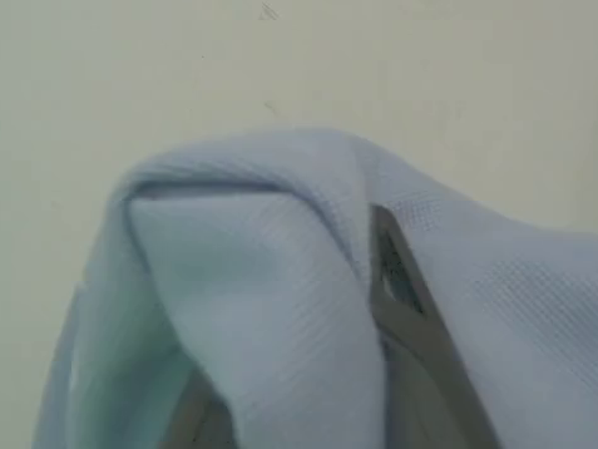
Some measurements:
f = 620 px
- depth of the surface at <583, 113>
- The surface at <583, 113> sits about 55.5cm away.
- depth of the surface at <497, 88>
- The surface at <497, 88> sits about 51.5cm away.
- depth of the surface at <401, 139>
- The surface at <401, 139> sits about 49.9cm away.
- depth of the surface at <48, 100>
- The surface at <48, 100> sits about 41.1cm away.
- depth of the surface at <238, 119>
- The surface at <238, 119> sits about 44.8cm away.
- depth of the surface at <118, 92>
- The surface at <118, 92> sits about 42.1cm away.
